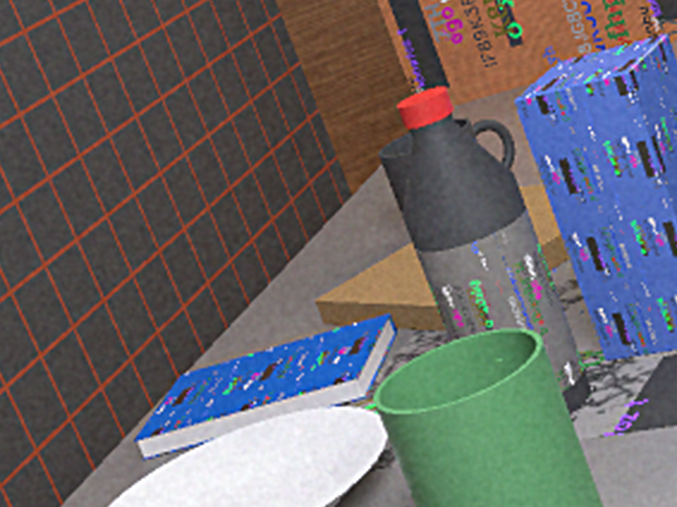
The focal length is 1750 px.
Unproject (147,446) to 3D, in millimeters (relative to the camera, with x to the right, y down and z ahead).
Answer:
(-134, 136, 1232)

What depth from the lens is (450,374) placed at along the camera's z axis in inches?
36.01

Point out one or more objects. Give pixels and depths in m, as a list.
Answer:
- box [635,199]: 1.024 m
- book [269,386]: 1.232 m
- bottle [479,240]: 0.990 m
- plate [238,496]: 1.089 m

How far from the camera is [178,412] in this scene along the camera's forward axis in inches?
49.35

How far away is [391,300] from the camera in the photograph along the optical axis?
1.297 m

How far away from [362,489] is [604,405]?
15.2 centimetres

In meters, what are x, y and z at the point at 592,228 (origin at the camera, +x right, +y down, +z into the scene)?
(0.152, -0.015, 1.046)

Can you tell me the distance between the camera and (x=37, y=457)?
1.430 m

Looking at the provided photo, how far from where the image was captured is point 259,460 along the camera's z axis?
3.667ft

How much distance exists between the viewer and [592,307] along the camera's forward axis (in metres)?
1.068

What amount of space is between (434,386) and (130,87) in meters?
0.858

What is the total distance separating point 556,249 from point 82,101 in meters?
0.531

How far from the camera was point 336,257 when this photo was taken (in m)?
1.561

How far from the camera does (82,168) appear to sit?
5.230ft
